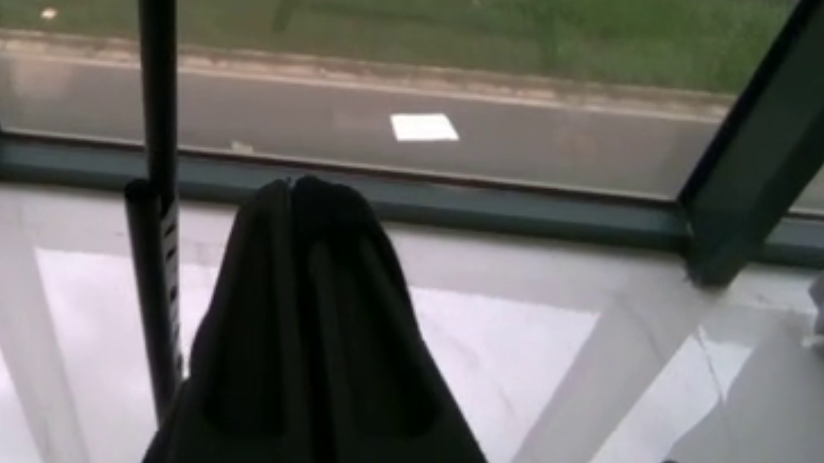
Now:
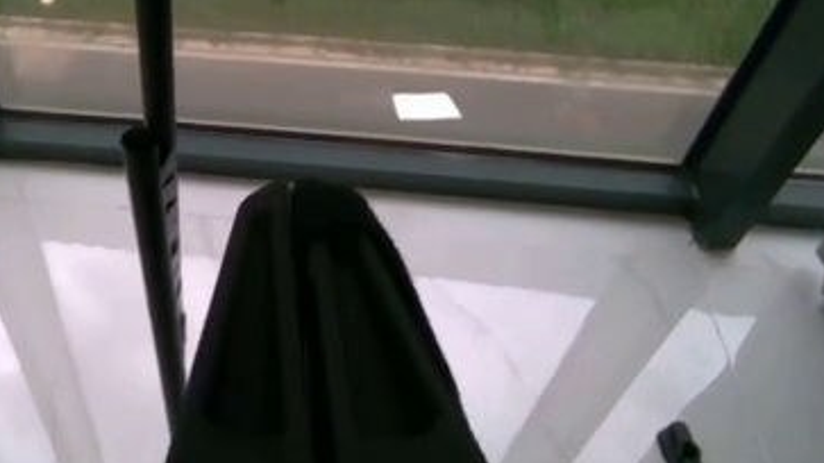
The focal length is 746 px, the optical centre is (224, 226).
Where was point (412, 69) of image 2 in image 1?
[410, 90]
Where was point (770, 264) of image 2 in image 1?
[763, 303]
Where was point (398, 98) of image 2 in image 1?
[396, 119]
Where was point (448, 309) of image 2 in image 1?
[443, 342]
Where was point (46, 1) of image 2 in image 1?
[47, 15]
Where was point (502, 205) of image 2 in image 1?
[498, 235]
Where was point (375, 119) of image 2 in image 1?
[374, 141]
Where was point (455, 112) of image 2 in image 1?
[452, 134]
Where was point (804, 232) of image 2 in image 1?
[797, 271]
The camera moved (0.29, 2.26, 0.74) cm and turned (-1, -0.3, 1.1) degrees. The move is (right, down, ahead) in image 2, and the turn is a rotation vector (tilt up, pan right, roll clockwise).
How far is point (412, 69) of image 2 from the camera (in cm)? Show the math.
Same point in image 1: (410, 90)
Lens distortion: small
Without the rotation = (410, 90) rotated by (1, 0.3, -1.1) degrees = (412, 73)
Shift in y = 73 - 69 = 4 px, too small to triangulate
Estimated depth: about 142.0 cm
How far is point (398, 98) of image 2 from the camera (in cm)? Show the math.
Same point in image 1: (396, 119)
Lens distortion: small
Without the rotation = (396, 119) rotated by (1, 0.3, -1.1) degrees = (398, 102)
Shift in y = 102 - 98 = 4 px, too small to triangulate
Estimated depth: about 147.7 cm
